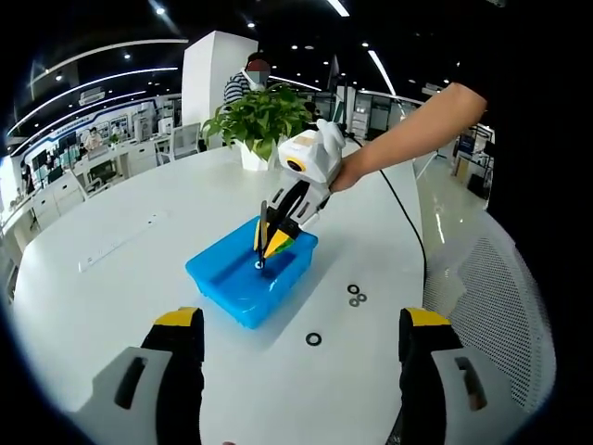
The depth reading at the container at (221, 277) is 10.9 inches.
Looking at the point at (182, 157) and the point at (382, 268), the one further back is the point at (182, 157).
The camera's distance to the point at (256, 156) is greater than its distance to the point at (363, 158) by 16.3 inches.
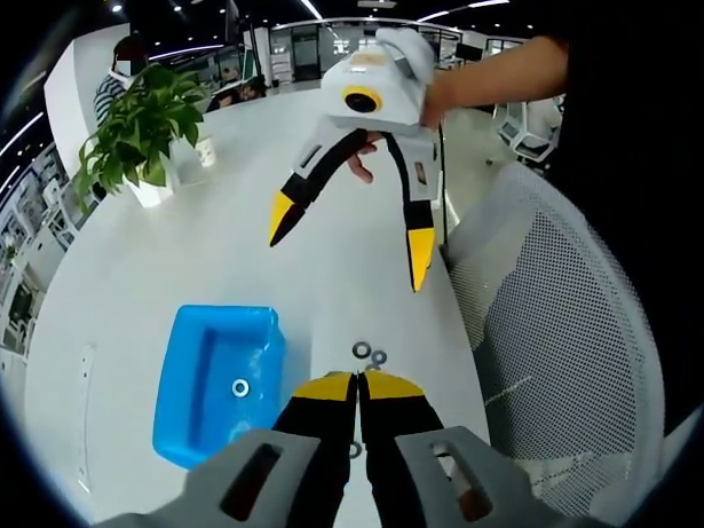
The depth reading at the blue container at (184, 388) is 7.3 inches.
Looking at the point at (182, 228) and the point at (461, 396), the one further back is the point at (182, 228).
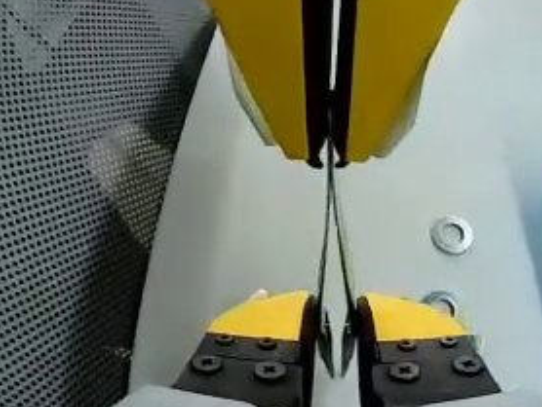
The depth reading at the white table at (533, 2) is 10.8 inches.
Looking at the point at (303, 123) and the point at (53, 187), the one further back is the point at (53, 187).
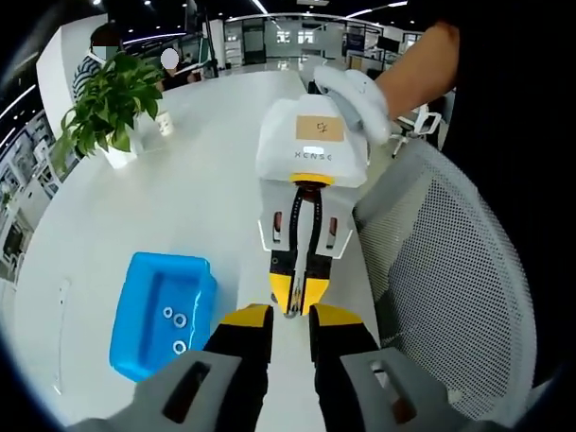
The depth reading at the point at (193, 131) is 21.2 inches.
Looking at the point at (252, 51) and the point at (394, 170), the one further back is the point at (252, 51).
